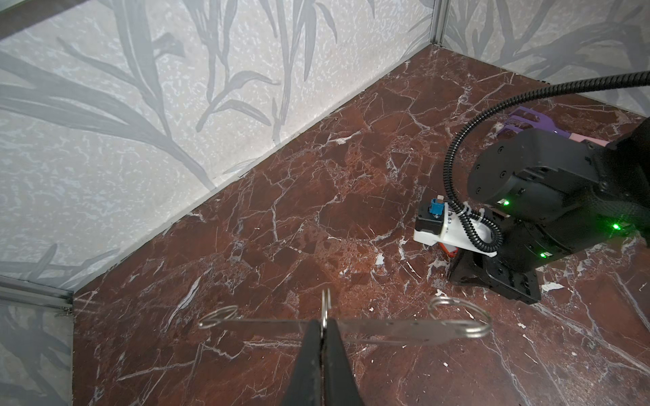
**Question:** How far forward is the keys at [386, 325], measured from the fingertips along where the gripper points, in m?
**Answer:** 0.168 m.

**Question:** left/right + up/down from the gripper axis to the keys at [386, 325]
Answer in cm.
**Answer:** Right: 9.8 cm, then down: 22.3 cm.

